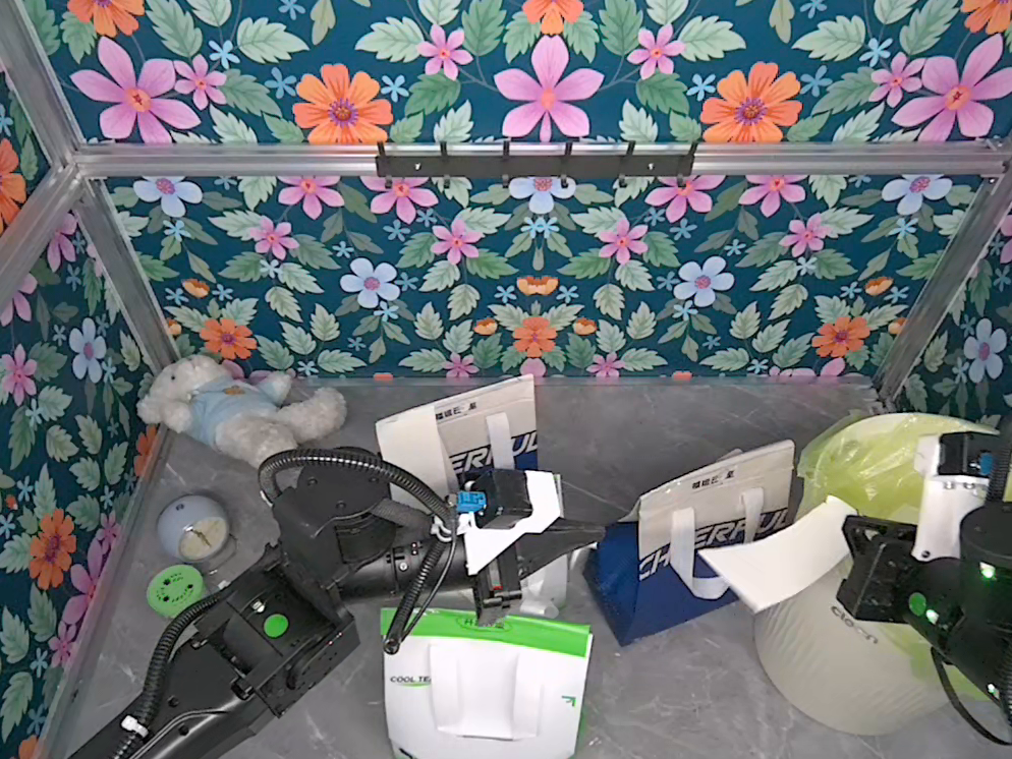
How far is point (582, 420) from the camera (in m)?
1.192
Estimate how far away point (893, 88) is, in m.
0.900
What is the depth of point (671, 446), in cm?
114.1
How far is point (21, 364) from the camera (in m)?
0.894
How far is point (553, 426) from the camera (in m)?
1.199
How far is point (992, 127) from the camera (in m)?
0.937
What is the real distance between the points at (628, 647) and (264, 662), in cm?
58.2
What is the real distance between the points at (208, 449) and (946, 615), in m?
0.940
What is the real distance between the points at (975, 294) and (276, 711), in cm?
108.1
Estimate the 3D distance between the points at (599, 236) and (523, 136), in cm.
18.8
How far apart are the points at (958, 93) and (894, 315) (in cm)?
35.2
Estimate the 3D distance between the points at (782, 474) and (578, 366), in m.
0.496
